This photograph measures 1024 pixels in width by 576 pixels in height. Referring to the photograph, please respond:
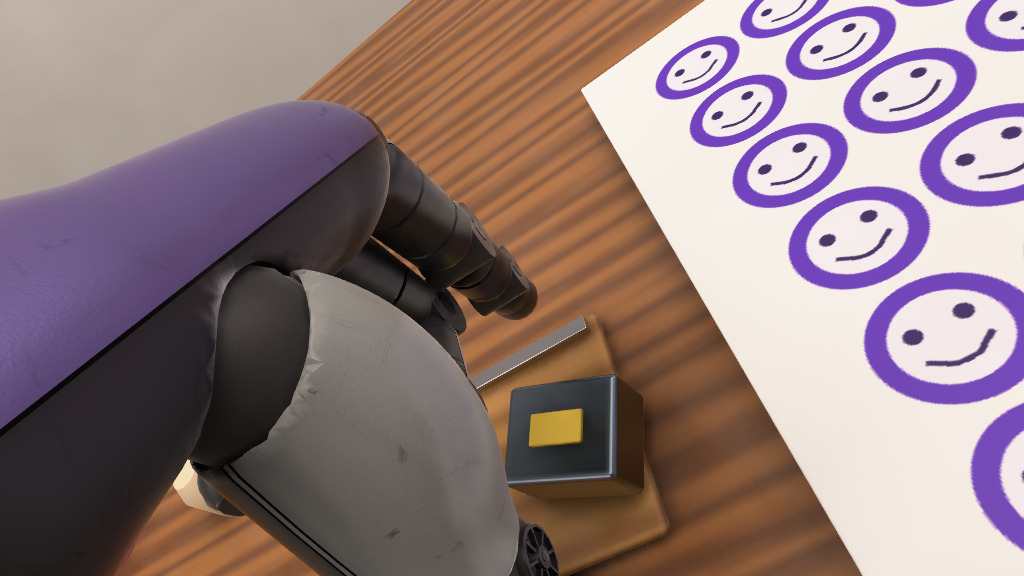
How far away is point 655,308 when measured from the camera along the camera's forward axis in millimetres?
381

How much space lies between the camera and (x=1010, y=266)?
0.781 feet

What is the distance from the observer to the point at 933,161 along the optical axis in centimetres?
28.0

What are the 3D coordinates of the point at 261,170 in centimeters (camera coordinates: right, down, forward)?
(-5.3, -2.5, 14.5)

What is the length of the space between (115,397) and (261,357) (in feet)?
0.092

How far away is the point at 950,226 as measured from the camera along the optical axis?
0.260m

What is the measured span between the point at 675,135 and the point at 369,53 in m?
0.479

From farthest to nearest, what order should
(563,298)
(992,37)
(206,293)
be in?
(563,298) → (992,37) → (206,293)

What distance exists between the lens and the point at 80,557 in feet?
0.290

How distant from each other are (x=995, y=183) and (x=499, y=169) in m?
0.330

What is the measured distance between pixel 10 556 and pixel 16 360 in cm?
2.3

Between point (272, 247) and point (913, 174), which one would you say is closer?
point (272, 247)

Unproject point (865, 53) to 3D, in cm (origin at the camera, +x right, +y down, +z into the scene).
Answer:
(17.4, -11.6, 33.9)

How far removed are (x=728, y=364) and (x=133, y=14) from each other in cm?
141.8

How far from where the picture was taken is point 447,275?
0.281 meters

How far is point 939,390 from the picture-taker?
0.228 metres

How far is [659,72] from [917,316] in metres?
0.244

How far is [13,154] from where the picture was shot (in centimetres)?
147.0

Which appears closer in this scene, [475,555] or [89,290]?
[89,290]

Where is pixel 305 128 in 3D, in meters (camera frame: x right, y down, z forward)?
(-0.051, -0.040, 0.171)

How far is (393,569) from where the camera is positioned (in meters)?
0.138

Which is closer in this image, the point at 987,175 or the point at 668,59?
the point at 987,175

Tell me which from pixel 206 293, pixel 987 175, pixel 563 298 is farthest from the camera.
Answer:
pixel 563 298
